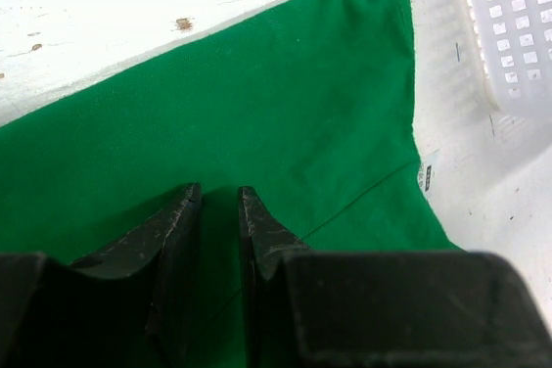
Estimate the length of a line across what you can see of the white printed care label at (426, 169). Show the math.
Actual size ≈ 2.4 cm
Endpoints: (422, 190), (431, 152)
Size in the image = √((431 − 422)² + (190 − 152)²) = 39 px
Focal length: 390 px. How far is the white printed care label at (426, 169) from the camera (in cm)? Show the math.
Depth = focal length × actual size ÷ size in the image = 390 × 2.4 ÷ 39 = 24.0 cm
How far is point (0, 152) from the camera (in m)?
0.123
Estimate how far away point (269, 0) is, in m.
0.177
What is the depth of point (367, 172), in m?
0.200
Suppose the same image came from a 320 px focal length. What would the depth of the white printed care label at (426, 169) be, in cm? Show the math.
Depth = focal length × actual size ÷ size in the image = 320 × 2.4 ÷ 39 = 19.7 cm
